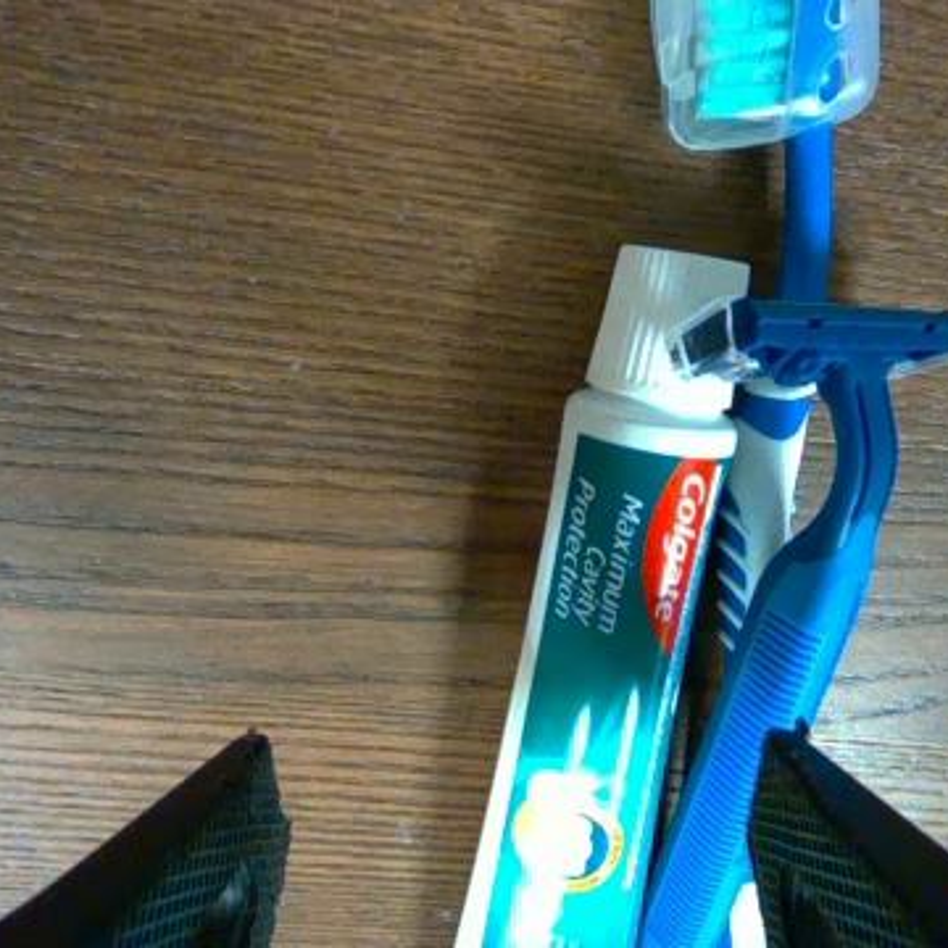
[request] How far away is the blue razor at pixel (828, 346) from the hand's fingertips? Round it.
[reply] approximately 6 cm
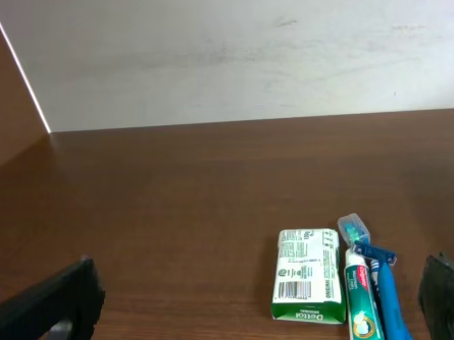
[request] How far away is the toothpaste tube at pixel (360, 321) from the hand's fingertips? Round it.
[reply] approximately 19 cm
